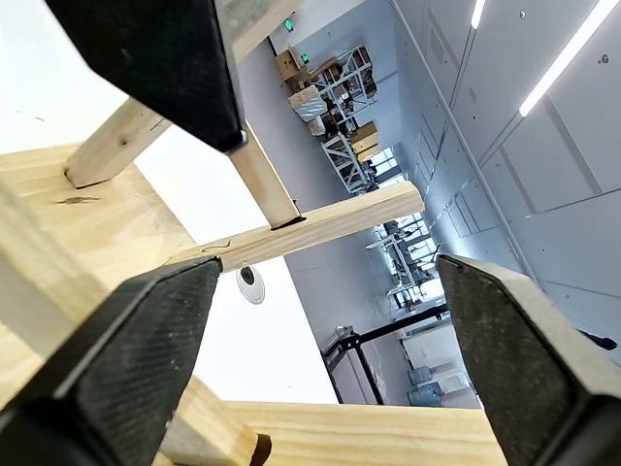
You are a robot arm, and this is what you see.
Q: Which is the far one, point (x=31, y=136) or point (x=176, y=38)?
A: point (x=31, y=136)
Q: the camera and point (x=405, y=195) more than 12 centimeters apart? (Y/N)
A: Y
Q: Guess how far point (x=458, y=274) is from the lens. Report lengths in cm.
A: 8.8 centimeters
